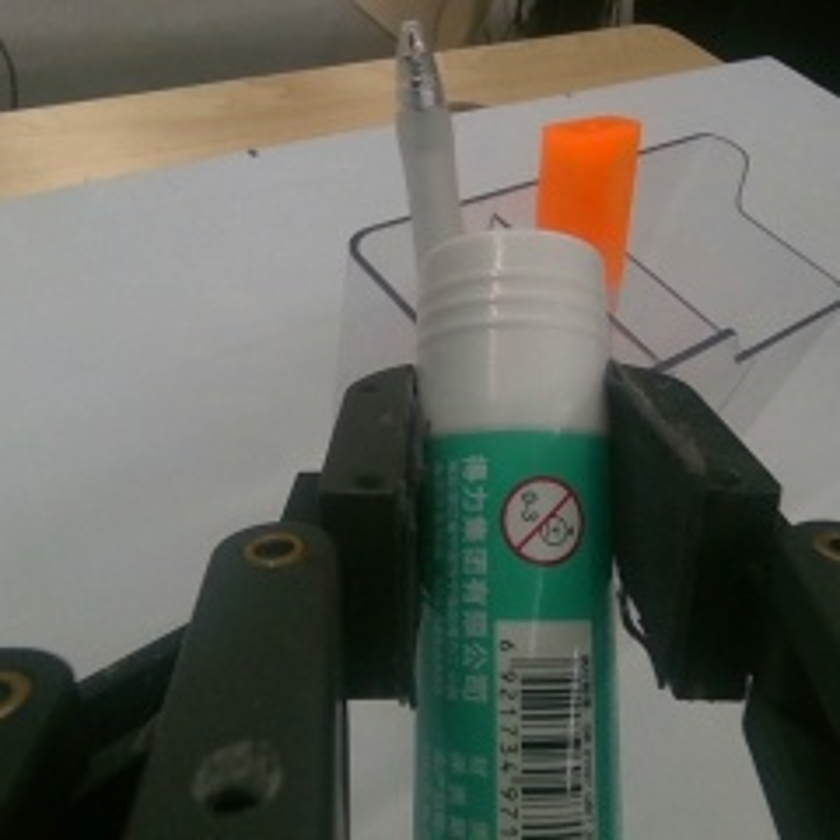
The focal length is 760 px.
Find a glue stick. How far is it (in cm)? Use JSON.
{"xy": [512, 523], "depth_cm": 9.1}
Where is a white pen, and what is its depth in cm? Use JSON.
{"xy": [428, 159], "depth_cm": 15.4}
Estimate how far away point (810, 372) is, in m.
0.32
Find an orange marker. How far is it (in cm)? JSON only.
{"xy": [586, 183], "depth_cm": 17.3}
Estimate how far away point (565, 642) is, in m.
0.09
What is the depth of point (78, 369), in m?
0.26
